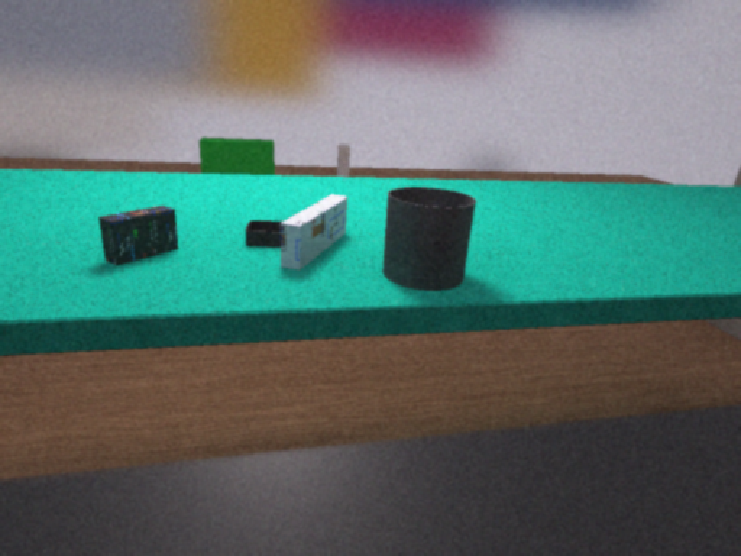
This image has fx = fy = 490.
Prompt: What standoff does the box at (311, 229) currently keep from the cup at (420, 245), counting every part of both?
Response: About 7.4 cm.

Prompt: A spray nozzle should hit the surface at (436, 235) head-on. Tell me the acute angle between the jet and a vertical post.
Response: About 89°.

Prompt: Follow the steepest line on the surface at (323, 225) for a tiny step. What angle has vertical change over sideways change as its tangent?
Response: About 90°.

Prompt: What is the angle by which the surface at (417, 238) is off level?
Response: About 89°.

